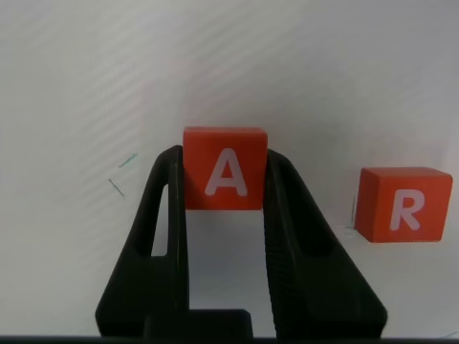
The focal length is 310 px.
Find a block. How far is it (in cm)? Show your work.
Location: (224, 151)
Edges: (225, 128), (225, 209)
Apparent size = 209 - 128 = 81 px
Actual size ≈ 3.0 cm
Distance = focal length · actual size / apparent size = 310 · 3.0 / 81 = 11.5 cm
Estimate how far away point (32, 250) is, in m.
0.15
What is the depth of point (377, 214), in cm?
12.6
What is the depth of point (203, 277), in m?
0.15
